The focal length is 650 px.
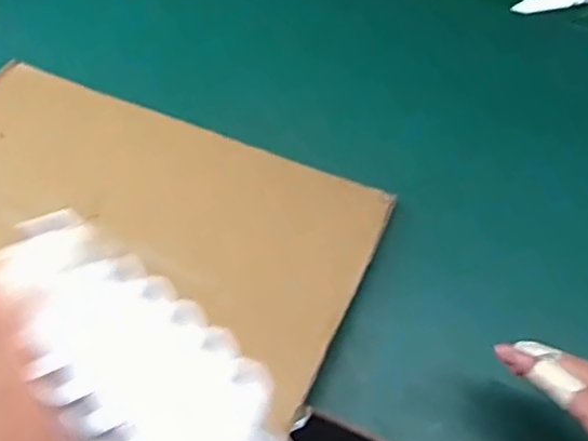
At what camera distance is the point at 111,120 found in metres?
0.564

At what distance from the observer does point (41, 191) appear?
0.534 metres

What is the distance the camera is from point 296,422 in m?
0.420

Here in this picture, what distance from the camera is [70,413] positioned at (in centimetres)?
20.7

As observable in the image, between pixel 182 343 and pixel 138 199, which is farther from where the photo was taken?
pixel 138 199

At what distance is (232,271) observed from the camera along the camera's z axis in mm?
479

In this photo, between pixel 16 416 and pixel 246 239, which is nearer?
pixel 16 416

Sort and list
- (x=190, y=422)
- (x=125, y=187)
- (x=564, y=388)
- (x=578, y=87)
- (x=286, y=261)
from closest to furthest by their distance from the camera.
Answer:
(x=190, y=422) < (x=564, y=388) < (x=286, y=261) < (x=125, y=187) < (x=578, y=87)

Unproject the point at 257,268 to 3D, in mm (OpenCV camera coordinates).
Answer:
(-26, 35, 478)

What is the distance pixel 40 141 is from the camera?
1.827 feet

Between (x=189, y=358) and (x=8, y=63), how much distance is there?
0.498 meters

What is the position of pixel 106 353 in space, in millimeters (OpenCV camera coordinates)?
(-60, 43, 214)

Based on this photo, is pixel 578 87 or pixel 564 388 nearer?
pixel 564 388

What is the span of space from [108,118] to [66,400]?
39.4cm

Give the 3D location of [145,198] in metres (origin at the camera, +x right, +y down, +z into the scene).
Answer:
(-0.118, -0.018, 0.521)

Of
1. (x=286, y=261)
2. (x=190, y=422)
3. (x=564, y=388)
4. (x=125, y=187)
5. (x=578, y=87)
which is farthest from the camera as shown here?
(x=578, y=87)

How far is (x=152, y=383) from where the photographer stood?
0.671 ft

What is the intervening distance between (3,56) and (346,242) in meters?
0.395

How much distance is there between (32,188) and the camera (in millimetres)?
536

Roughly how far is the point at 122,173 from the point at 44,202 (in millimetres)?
65

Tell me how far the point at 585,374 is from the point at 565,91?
364 millimetres

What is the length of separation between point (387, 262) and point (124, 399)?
1.050 feet

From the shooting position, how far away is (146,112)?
562 millimetres
